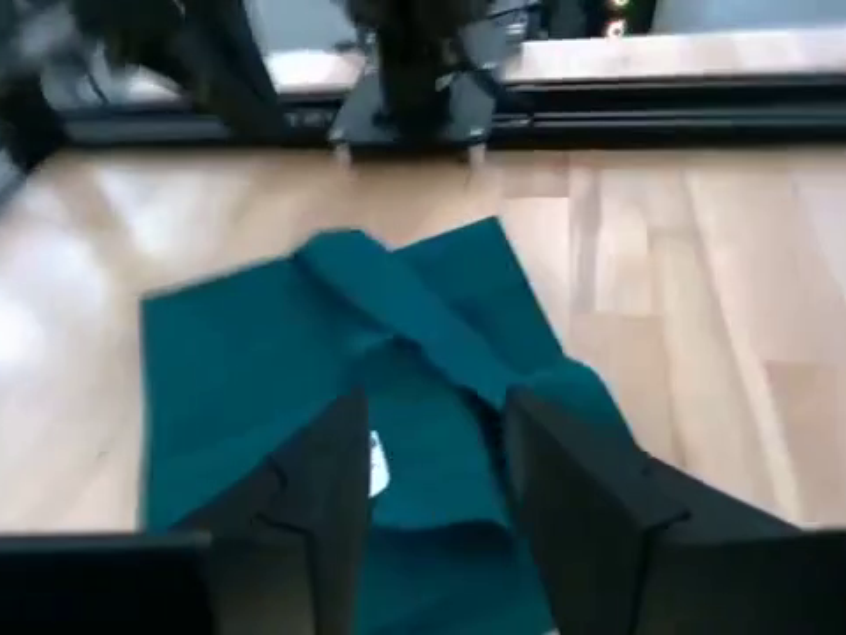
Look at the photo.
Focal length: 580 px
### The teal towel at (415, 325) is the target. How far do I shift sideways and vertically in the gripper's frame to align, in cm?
Right by 0.1 centimeters / down by 6.1 centimeters.

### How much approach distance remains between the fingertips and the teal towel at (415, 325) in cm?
Approximately 20.0 centimeters.

